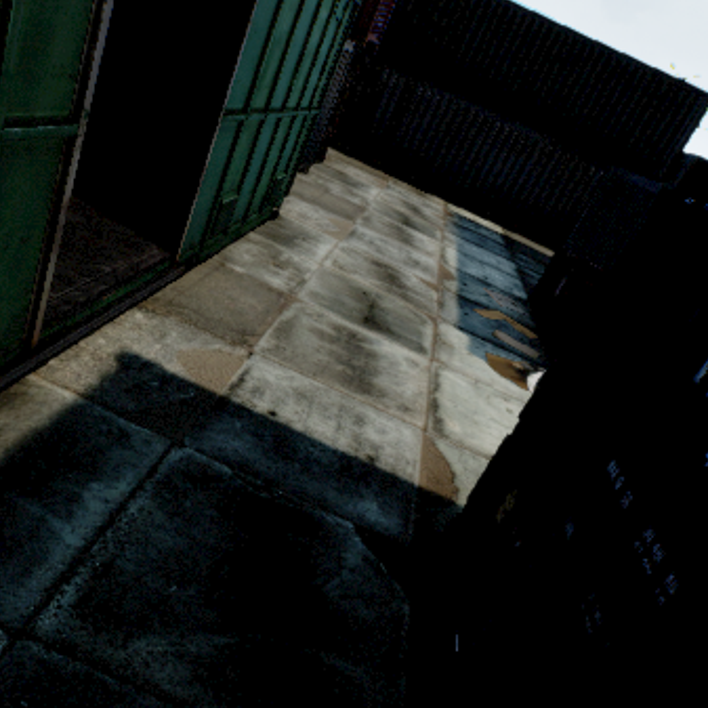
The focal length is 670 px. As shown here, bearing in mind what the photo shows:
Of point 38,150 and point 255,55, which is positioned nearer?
point 38,150

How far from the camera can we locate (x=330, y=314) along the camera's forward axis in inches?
338

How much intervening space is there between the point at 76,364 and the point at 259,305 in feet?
9.71

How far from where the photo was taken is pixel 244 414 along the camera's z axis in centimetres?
552

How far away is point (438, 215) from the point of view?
773 inches

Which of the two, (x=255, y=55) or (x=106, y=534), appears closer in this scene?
(x=106, y=534)

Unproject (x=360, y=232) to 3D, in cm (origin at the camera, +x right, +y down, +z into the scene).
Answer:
(10, -235, 1351)

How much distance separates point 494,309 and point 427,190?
11.5 metres

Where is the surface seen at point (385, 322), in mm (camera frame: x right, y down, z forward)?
(411, -394, 9192)

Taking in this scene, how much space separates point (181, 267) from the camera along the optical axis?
6.90 meters

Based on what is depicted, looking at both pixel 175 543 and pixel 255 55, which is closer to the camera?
pixel 175 543

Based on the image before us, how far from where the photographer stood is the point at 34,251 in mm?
4049

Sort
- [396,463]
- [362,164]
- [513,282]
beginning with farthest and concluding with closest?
[362,164], [513,282], [396,463]

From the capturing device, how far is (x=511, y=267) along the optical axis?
17.0m

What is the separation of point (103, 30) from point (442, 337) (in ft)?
21.8

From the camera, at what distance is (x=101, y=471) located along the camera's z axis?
4165mm

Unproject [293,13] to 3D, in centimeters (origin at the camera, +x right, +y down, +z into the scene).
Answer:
(-66, -358, 743)

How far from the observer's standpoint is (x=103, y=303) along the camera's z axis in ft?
18.0

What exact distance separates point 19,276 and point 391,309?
6356 millimetres

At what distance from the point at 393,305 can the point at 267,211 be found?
2.53 meters

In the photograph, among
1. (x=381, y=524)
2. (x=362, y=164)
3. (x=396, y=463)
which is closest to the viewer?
(x=381, y=524)

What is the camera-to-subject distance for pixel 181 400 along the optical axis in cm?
532

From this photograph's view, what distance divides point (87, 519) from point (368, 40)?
1509 centimetres
